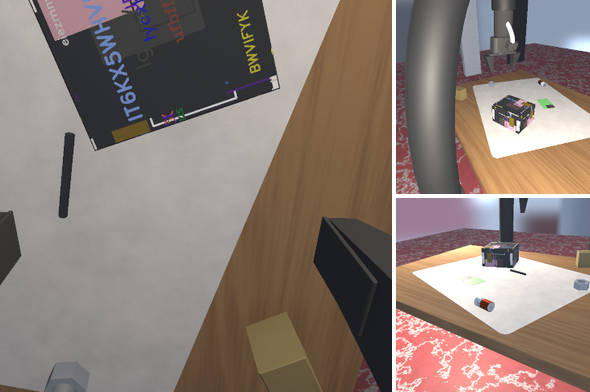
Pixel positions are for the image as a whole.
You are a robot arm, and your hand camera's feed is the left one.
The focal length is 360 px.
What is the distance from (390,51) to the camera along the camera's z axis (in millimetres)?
270

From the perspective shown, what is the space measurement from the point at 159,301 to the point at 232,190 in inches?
5.24

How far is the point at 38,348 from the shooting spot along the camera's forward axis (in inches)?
14.22

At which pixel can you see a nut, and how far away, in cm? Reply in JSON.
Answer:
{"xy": [68, 376], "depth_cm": 35.5}

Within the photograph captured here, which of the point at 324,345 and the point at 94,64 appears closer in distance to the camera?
the point at 94,64

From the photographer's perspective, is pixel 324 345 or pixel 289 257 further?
pixel 324 345

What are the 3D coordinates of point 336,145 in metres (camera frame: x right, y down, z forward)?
(0.112, -0.041, 0.296)

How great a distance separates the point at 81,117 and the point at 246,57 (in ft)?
0.312

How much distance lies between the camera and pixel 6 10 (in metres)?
0.237

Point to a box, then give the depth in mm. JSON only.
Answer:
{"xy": [156, 60], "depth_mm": 189}

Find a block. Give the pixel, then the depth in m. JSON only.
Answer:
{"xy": [281, 356], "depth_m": 0.322}

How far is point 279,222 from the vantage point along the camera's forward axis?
32.2 cm

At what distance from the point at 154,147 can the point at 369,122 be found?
0.554ft

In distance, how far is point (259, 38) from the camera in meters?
0.189

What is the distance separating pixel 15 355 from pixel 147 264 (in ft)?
0.591

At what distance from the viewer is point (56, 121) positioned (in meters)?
0.270

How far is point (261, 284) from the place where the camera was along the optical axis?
13.71 inches

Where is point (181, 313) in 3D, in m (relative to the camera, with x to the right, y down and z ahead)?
(-0.014, 0.116, 0.355)

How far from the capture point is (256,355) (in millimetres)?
334

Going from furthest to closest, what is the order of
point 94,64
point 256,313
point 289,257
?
point 256,313 → point 289,257 → point 94,64
